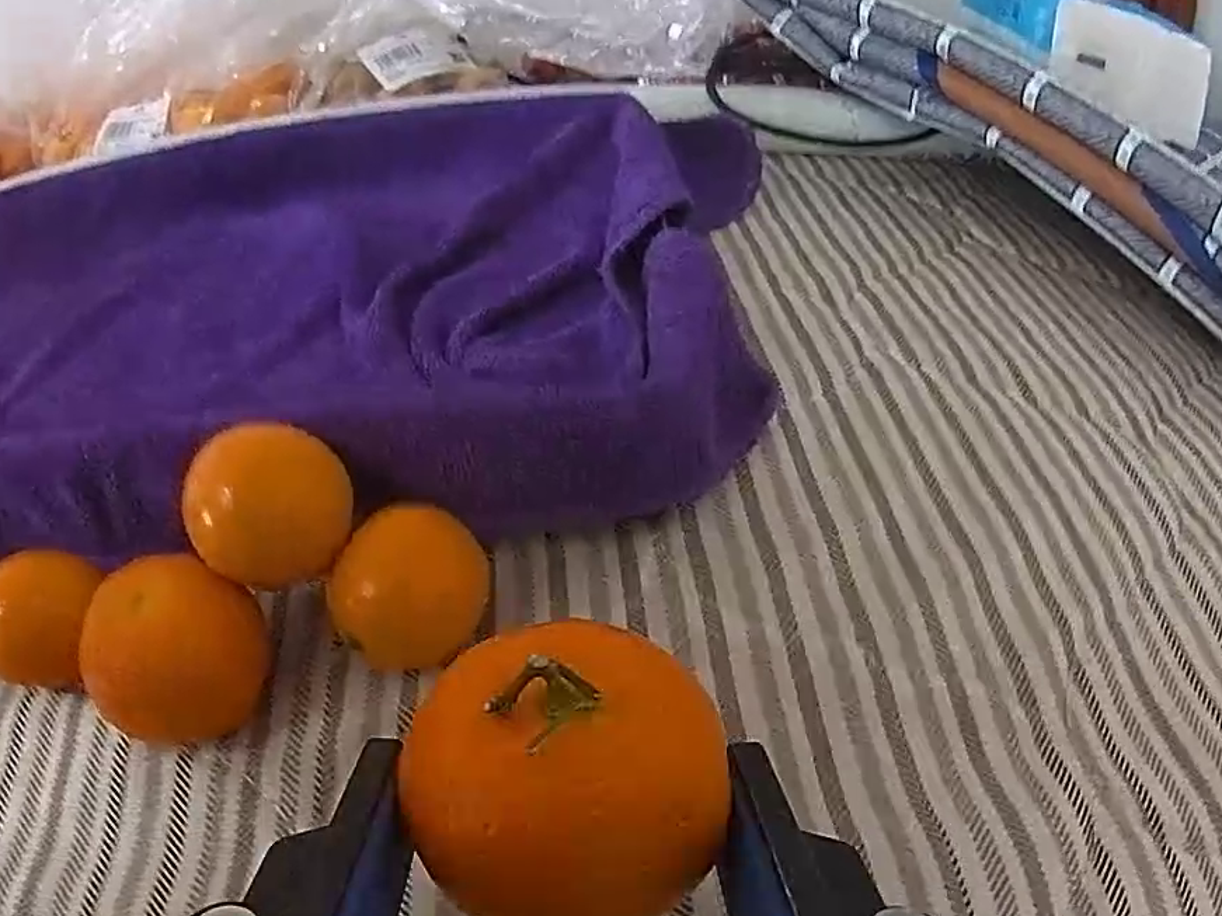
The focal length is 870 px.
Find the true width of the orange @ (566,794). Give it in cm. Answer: 4.0 centimetres.
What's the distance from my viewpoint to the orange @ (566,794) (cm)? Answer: 9.2 centimetres.
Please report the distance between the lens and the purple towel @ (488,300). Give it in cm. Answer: 25.3 centimetres.
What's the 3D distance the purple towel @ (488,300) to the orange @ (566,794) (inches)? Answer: 7.5 inches.
